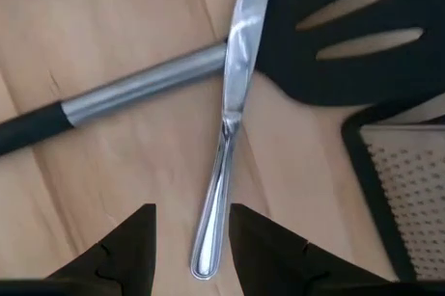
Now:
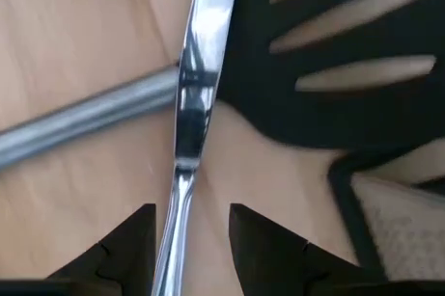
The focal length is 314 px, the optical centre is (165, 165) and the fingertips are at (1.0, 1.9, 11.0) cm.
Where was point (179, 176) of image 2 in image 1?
[227, 128]
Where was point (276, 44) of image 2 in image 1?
[300, 25]
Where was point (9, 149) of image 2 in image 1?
[95, 104]
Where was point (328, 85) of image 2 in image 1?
[341, 54]
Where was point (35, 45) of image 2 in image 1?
[111, 26]
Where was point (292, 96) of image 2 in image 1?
[313, 65]
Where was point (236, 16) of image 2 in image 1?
[269, 9]
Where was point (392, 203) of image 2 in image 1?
[393, 143]
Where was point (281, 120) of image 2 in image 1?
[305, 84]
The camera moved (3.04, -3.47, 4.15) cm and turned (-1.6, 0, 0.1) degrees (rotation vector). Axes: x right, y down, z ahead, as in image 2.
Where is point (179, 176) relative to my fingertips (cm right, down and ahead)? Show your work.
In image 1: (227, 128)
Lens distortion: small
Corrected for the turn = (227, 128) rotated by (1.6, 0, -0.1) degrees = (227, 119)
Shift in y = 119 - 176 = -57 px
Pixels from centre = 119 - 165 = -46 px
Depth = (focal length × move down - pixels from centre × move ahead) / shift = (314 × (-3.47) - (-46) × 4.15) / (-57) = (-1089.58 - (-190.9)) / (-57) = -898.68 / (-57) = 15.8 cm
Right of the camera = (x - centre x) × depth / focal length = (179 - 165) × 15.8 / 314 = 0.7 cm
Down from the camera = (y - centre y) × depth / focal length = (176 - 165) × 15.8 / 314 = 0.6 cm
Offset = (right, down, depth) - fingertips = (0.7, 0.6, 15.8) - (1.0, 1.9, 11.0) = (-0.3, -1.3, 4.8) cm
Between the fingers? no
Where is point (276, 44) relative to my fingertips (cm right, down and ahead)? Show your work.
In image 1: (300, 25)
Lens distortion: small, but the shift is too small to rely on once the turn is undone
Estimated depth ≈ 14.2 cm
Right of the camera = (x - centre x) × depth / focal length = (276 - 165) × 14.2 / 314 = 5.0 cm
Down from the camera = (y - centre y) × depth / focal length = (44 - 165) × 14.2 / 314 = -5.5 cm
Offset = (right, down, depth) - fingertips = (5.0, -5.5, 14.2) - (1.0, 1.9, 11.0) = (4.0, -7.4, 3.2) cm
Between the fingers? no
